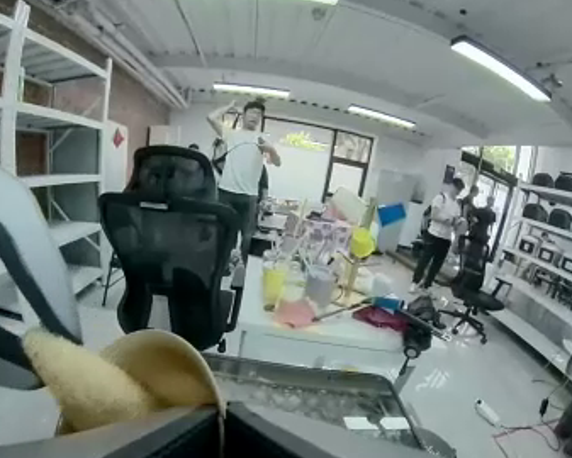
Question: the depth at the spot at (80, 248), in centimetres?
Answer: roughly 173.3 centimetres

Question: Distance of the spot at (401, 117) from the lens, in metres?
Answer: roughly 4.088 metres

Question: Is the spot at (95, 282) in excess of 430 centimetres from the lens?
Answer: no

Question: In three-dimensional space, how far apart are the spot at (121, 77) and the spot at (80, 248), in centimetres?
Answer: roughly 242.0 centimetres

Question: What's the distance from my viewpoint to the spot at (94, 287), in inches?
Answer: roughly 67.8 inches

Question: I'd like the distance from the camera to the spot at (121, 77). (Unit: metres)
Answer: roughly 2.732 metres

